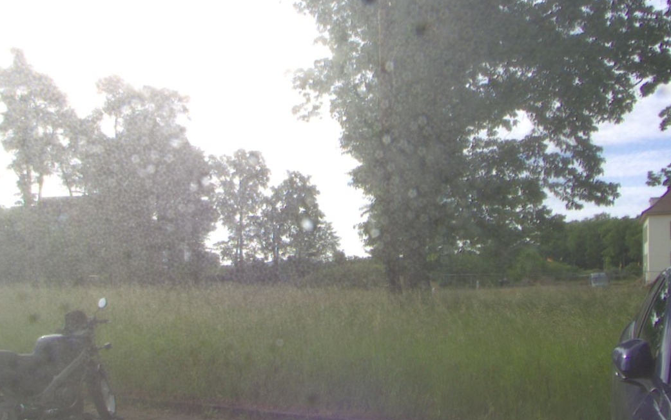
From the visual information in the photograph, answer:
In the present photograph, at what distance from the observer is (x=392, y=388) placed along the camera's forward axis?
6.46 m

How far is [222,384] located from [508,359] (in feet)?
10.6

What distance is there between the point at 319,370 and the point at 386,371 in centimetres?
79

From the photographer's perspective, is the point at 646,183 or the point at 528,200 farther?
the point at 646,183

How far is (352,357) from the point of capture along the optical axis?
7.43 meters

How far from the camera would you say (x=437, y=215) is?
22.2 meters

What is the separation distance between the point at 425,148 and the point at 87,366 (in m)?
16.6

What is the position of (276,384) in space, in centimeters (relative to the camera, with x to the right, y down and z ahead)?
(-67, 190, 701)

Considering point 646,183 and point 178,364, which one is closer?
point 178,364

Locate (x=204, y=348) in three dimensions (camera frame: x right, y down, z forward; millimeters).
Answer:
(-1618, 1645, 7595)

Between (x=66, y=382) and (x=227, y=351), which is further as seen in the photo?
(x=227, y=351)

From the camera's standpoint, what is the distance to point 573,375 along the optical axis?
6461 mm

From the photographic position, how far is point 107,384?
6.74 meters

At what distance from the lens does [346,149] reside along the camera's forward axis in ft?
97.9

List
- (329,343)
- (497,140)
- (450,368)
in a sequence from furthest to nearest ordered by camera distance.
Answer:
1. (497,140)
2. (329,343)
3. (450,368)

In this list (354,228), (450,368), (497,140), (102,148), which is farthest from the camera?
(102,148)

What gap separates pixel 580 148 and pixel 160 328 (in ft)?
70.8

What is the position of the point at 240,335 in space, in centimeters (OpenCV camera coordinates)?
(-122, 154, 792)

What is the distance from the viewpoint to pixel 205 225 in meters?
56.1

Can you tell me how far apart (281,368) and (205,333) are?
1148mm

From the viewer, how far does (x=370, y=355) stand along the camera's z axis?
7.91 meters

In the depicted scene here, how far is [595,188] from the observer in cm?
2680

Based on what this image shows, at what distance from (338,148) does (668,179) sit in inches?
1131
